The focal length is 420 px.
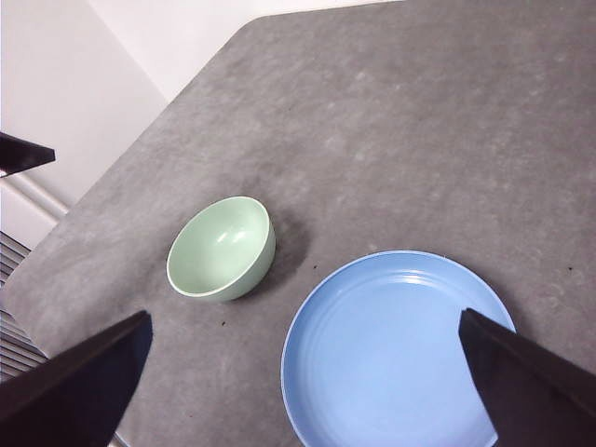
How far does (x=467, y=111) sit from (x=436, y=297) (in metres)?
0.255

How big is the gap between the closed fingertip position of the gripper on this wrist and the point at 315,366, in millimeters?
288

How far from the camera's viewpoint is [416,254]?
1.295 feet

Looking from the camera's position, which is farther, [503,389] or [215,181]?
[215,181]

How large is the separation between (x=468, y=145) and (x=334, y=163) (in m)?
0.169

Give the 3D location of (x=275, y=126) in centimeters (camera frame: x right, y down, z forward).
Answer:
(-4.9, -15.5, 67.6)

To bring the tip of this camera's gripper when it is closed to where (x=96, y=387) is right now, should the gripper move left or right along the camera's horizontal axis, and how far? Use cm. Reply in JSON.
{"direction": "left", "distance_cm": 4.8}

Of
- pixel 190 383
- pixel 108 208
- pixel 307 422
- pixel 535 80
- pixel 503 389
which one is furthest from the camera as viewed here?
pixel 108 208

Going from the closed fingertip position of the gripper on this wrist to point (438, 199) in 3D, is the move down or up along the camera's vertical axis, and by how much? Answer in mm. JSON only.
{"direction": "up", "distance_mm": 54}

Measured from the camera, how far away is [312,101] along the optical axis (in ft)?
2.206

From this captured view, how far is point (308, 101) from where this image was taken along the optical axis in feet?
2.230

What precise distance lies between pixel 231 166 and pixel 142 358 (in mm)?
564

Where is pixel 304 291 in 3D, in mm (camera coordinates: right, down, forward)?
(-1, 75, 458)

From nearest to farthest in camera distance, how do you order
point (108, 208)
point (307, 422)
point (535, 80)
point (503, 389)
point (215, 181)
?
point (503, 389) → point (307, 422) → point (535, 80) → point (215, 181) → point (108, 208)

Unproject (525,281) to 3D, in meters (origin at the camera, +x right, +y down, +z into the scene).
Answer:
(0.191, 0.052, 0.367)

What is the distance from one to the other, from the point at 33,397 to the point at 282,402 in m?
0.345

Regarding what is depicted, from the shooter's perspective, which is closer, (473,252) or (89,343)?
(89,343)

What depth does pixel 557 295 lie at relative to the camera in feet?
1.145

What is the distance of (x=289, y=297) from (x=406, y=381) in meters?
0.157

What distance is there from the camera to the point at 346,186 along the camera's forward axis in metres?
0.526

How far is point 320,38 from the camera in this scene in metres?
0.787

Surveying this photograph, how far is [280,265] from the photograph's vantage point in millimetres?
495

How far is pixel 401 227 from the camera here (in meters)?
0.455

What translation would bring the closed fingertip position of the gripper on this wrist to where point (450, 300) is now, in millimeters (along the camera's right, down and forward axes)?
(129, 41, 256)

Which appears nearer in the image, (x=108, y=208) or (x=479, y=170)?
(x=479, y=170)

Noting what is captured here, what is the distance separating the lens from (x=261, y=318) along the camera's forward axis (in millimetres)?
459

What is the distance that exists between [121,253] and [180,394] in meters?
0.281
